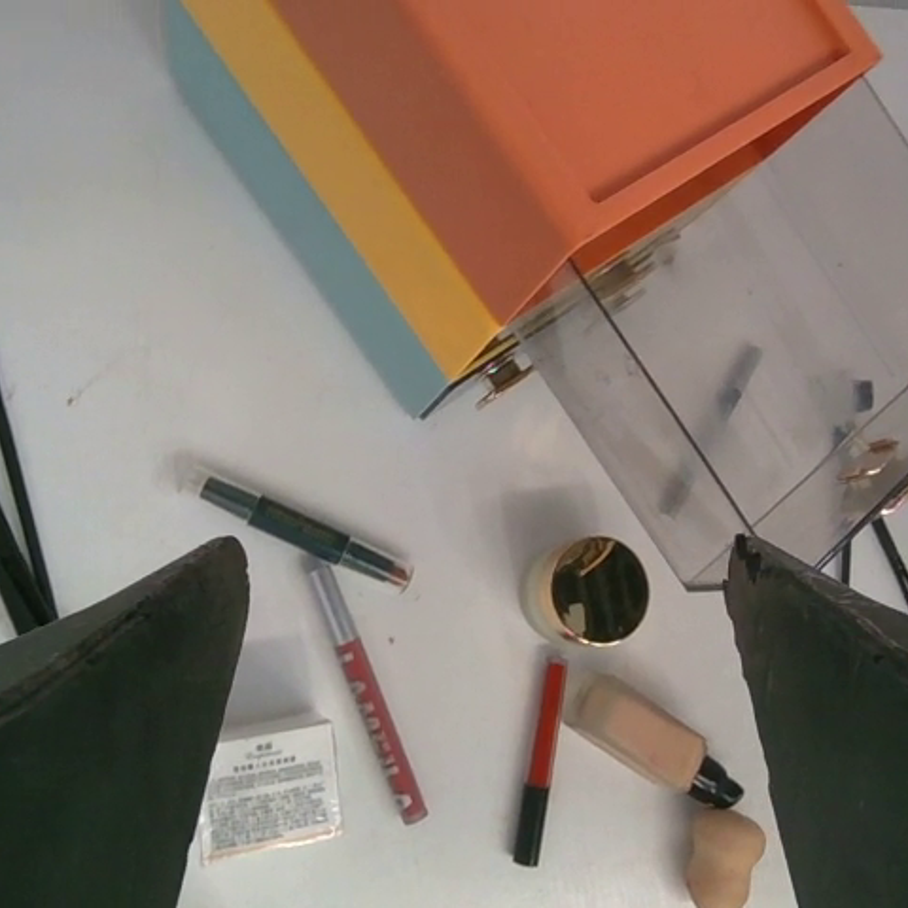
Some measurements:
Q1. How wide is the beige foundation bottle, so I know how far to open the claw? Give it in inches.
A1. 1.3

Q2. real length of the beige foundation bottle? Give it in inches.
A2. 4.1

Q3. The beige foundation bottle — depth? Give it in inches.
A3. 16.4

